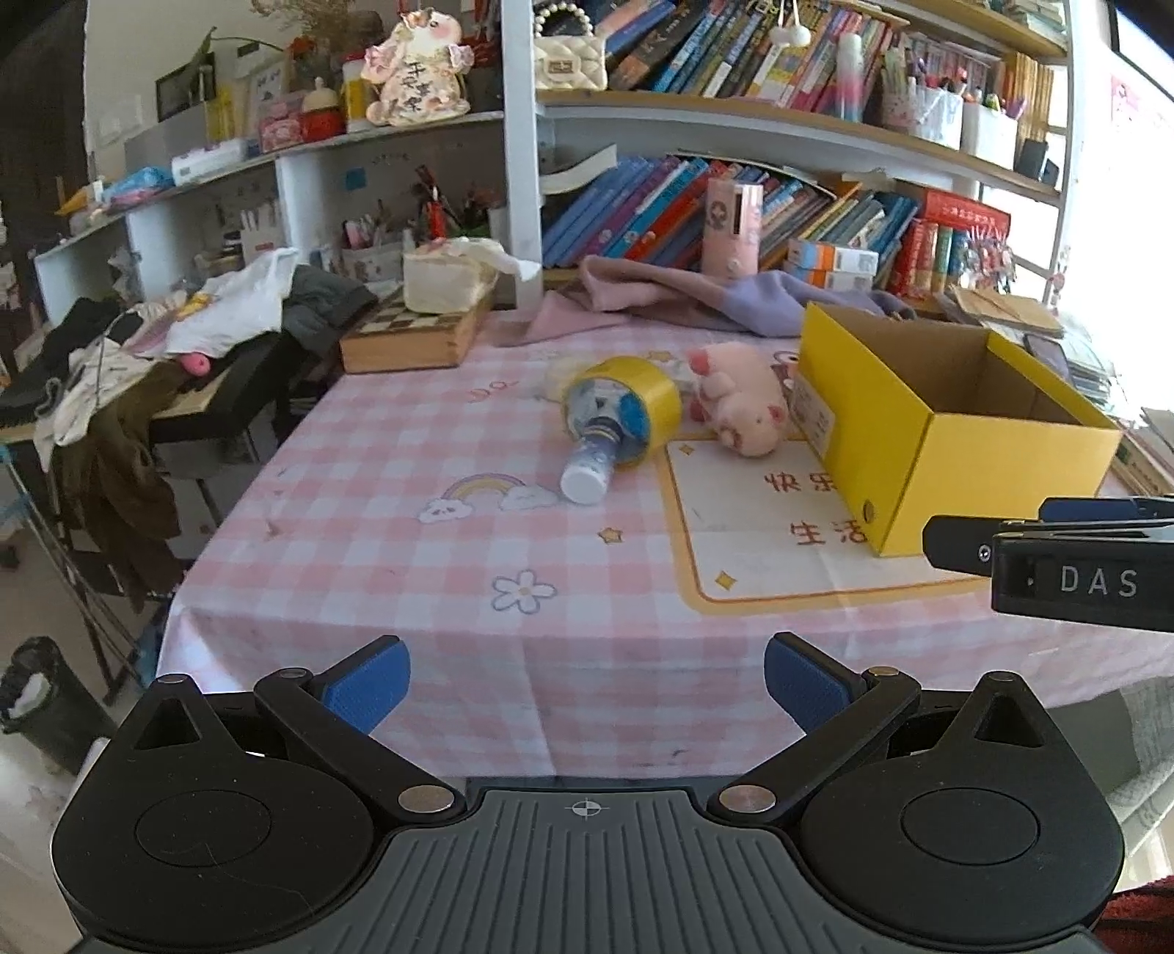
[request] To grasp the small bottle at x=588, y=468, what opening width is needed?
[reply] 3.2 centimetres
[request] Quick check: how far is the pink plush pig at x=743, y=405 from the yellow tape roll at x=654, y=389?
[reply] 8.4 centimetres
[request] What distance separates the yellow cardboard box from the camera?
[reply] 28.6 centimetres
